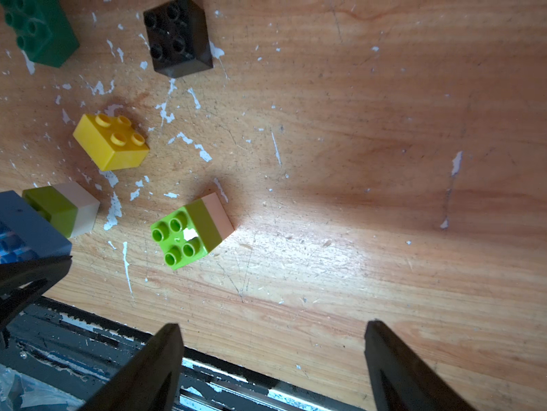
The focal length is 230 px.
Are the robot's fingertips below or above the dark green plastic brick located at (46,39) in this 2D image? below
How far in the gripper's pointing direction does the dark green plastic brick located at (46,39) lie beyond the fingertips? about 135 mm
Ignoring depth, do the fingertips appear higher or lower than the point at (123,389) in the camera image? higher
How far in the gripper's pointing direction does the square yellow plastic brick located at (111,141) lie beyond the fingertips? about 95 mm
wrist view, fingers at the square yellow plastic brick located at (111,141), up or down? up
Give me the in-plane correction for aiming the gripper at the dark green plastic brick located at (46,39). left: 166 mm / up: 111 mm
